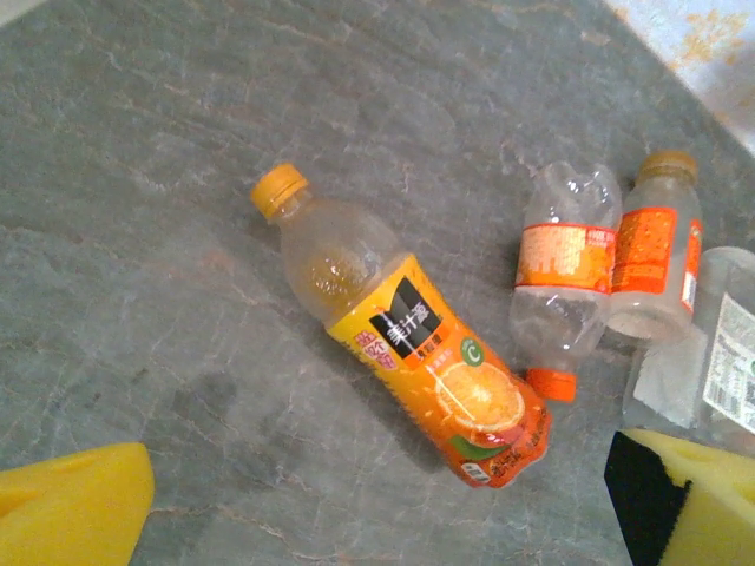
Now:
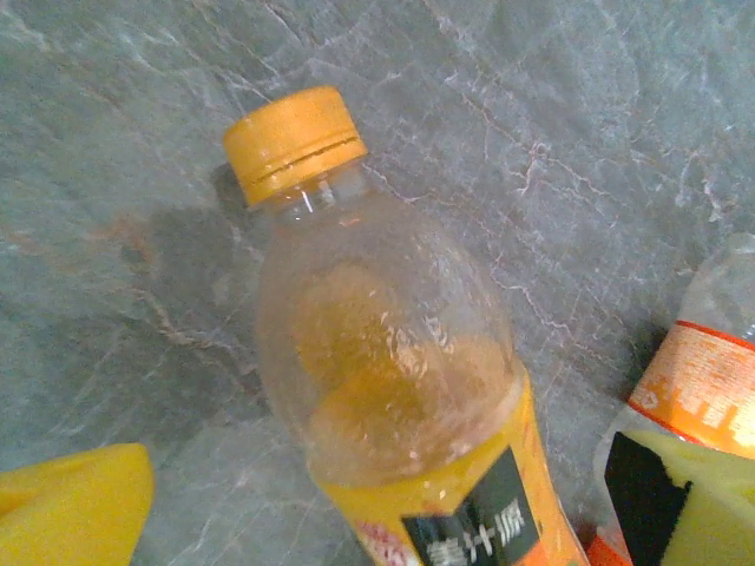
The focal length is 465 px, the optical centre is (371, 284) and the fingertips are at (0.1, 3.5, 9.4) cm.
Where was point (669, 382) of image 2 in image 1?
[524, 262]
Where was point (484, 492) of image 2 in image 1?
[400, 297]
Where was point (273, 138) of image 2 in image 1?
[269, 187]
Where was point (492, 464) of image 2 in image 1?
[399, 284]
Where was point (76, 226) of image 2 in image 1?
[193, 260]
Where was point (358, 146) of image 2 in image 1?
[304, 182]
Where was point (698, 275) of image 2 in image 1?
[531, 204]
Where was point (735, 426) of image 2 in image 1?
[556, 267]
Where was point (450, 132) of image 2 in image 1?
[355, 173]
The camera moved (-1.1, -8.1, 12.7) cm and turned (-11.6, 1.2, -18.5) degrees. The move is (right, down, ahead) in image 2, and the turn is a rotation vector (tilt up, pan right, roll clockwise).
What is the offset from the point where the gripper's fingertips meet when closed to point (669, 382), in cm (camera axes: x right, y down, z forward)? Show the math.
Same point in image 1: (524, 262)
Lens distortion: small
With the camera's turn undone = (524, 262) rotated by (11.6, -1.2, 18.5) degrees = (531, 217)
Disparity in y = 217 - 382 = -165 px
Pixels from centre = 217 - 284 = -67 px
Depth = (focal length * move down - pixels from centre * move ahead) / disparity = (465 * (-8.1) - (-67) * 12.7) / (-165) = (-3766.5 - (-850.9)) / (-165) = -2915.6 / (-165) = 17.7 cm
Right of the camera ~ 11.5 cm
Down from the camera ~ 3.8 cm
Offset = (right, down, depth) - fingertips = (11.5, 3.8, 17.7) - (0.1, 3.5, 9.4) = (11.4, 0.3, 8.3) cm
Between the fingers? no
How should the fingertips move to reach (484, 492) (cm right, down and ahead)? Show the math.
Same point in image 1: (400, 297)
Lens distortion: small
With the camera's turn undone = (400, 297) rotated by (11.6, -1.2, 18.5) degrees = (400, 211)
Disparity in y = 211 - 492 = -281 px
Pixels from centre = 211 - 284 = -73 px
Depth = (focal length * move down - pixels from centre * move ahead) / disparity = (465 * (-8.1) - (-73) * 12.7) / (-281) = (-3766.5 - (-927.1)) / (-281) = -2839.4 / (-281) = 10.1 cm
Right of the camera = (x - centre x) * depth / focal length = (484 - 371) * 10.1 / 465 = 2.5 cm
Down from the camera = (y - centre y) * depth / focal length = (492 - 284) * 10.1 / 465 = 4.5 cm
Offset = (right, down, depth) - fingertips = (2.5, 4.5, 10.1) - (0.1, 3.5, 9.4) = (2.4, 1.0, 0.7) cm
Between the fingers? maybe
